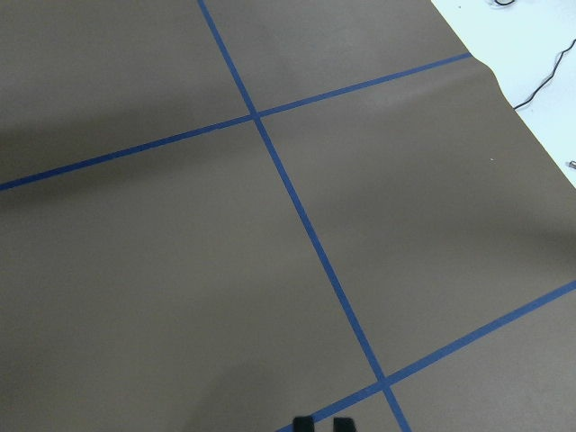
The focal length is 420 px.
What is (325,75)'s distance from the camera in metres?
0.664

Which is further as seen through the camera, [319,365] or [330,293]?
[330,293]

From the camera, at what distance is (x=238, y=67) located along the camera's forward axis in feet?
2.141

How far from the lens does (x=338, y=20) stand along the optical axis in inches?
28.32

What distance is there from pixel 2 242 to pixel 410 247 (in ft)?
1.677

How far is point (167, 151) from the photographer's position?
57.7cm

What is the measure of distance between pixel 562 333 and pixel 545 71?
59.5 centimetres

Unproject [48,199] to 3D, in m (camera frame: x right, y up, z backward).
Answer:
(-0.307, 0.020, -0.530)

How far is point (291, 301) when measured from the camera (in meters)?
0.508

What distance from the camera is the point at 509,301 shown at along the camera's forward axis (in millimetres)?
536

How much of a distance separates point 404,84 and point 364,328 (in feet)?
1.309

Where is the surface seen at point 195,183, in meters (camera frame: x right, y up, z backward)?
(-0.126, 0.043, -0.561)

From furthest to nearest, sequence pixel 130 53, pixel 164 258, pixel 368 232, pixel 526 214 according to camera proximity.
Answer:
pixel 130 53
pixel 526 214
pixel 368 232
pixel 164 258

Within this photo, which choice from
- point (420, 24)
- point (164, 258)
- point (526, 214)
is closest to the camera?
point (164, 258)

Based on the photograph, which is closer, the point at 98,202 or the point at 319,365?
the point at 319,365

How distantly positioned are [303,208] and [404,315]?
188mm

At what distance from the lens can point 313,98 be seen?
2.106ft

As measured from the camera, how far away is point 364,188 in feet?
1.920

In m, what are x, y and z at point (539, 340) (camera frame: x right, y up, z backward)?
(0.313, -0.157, -0.518)

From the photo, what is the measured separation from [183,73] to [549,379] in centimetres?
64.6

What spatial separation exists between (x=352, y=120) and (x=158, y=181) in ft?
0.977

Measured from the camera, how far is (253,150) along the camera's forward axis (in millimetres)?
592

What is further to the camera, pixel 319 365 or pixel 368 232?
pixel 368 232
